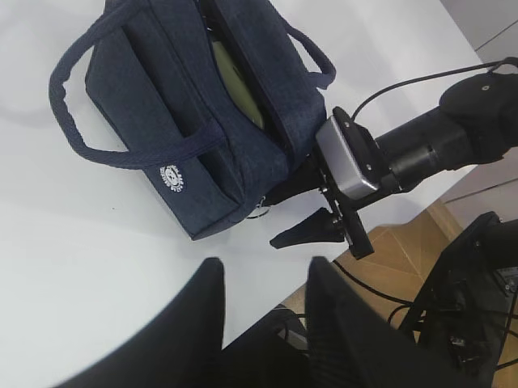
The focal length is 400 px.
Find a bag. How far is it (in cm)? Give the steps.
Pixel: (155, 84)
Edges: (101, 16), (288, 175)
Size in the image = sqrt((288 - 101)^2 + (175 - 16)^2) = 245 px
Actual size ≈ 18.9 cm
Depth = focal length * actual size / size in the image = 400 * 18.9 / 245 = 30.9 cm
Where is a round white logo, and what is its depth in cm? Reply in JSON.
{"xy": [170, 173], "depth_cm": 37.4}
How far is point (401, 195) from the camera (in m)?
0.561
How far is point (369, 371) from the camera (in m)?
0.065
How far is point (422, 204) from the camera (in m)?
0.572
